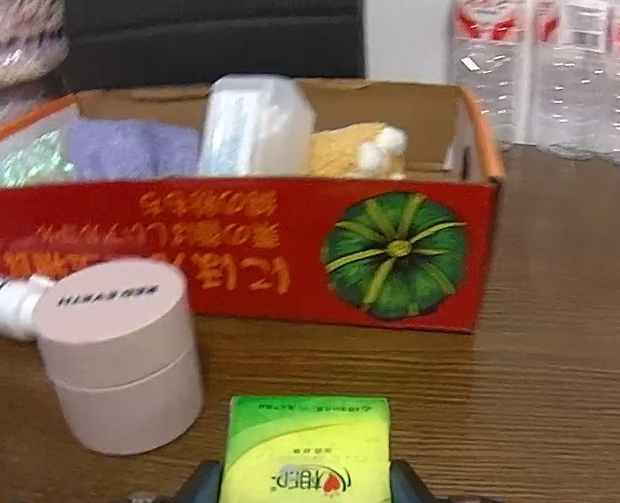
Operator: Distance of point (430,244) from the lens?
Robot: 9.0 inches
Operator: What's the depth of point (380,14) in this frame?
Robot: 20.8 inches
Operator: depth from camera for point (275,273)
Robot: 9.8 inches
